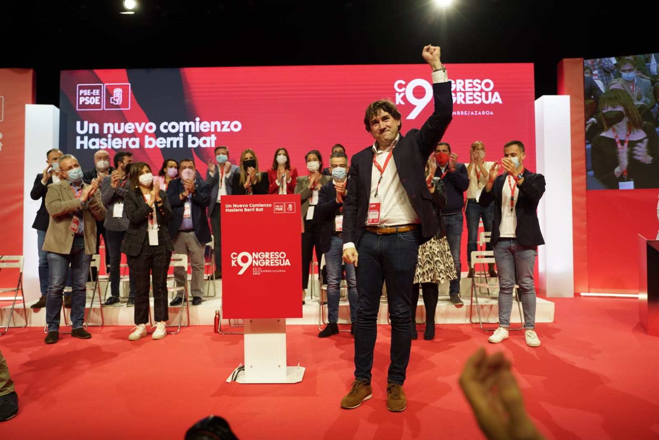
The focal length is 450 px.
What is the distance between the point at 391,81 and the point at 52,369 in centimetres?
568

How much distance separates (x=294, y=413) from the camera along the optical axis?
8.04 ft

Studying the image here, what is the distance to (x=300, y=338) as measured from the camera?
422cm

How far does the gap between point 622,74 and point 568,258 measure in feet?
9.19

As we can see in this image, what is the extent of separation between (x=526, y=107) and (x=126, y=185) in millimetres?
5735

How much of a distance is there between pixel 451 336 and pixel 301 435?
2.38 m

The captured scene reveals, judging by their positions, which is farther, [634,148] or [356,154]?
[634,148]

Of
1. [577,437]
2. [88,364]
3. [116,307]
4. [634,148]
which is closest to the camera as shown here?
[577,437]

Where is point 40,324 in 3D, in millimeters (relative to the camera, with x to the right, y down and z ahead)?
(-3169, 1147, 4891)

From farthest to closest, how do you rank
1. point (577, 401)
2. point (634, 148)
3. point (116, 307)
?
1. point (634, 148)
2. point (116, 307)
3. point (577, 401)

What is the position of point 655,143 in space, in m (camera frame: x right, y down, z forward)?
(4.68, -1.11, 6.40)

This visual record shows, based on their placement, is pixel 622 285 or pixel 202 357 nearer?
pixel 202 357

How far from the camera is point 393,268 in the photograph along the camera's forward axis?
98.6 inches

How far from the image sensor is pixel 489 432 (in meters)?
0.56

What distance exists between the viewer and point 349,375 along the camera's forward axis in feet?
10.1

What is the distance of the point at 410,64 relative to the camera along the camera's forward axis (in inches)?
282

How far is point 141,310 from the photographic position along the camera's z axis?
4320 millimetres

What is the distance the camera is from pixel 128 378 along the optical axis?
10.2 feet

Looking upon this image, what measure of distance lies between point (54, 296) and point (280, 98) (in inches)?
165

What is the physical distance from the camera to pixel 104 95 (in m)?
6.83

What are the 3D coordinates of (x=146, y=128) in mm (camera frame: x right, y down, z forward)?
(-2816, -1403, 6844)

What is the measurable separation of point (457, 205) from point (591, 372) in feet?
7.56

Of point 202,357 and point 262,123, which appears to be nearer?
point 202,357
